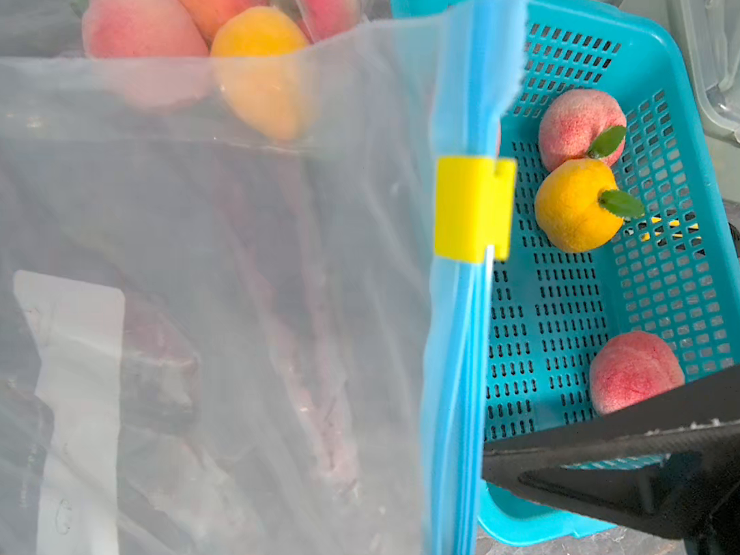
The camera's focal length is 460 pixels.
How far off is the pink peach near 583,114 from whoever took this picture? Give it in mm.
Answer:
That's 389 millimeters.
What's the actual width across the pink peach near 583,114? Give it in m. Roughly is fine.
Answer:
I'd estimate 0.05 meters.
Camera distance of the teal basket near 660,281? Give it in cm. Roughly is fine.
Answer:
Roughly 41 centimeters.
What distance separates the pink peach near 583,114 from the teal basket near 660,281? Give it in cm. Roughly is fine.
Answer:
roughly 15 centimeters
